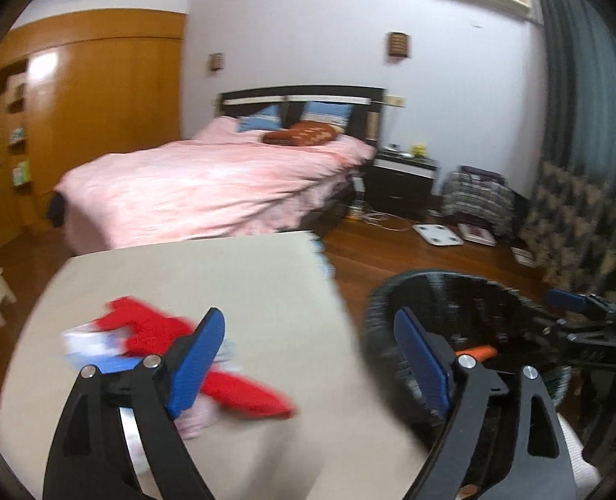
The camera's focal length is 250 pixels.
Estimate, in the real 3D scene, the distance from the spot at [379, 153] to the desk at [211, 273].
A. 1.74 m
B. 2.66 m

A. 1.74 m

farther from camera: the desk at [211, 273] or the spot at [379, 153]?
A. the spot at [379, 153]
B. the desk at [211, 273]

A. the spot at [379, 153]

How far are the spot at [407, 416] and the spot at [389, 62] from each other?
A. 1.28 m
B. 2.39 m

B. 2.39 m

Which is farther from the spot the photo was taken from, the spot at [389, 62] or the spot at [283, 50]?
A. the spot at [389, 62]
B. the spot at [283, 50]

B. the spot at [283, 50]

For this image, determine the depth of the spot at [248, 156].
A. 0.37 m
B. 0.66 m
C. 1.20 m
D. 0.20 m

C. 1.20 m

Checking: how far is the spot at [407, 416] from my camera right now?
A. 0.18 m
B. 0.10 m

A. 0.18 m

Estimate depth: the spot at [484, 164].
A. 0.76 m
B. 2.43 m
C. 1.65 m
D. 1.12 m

C. 1.65 m

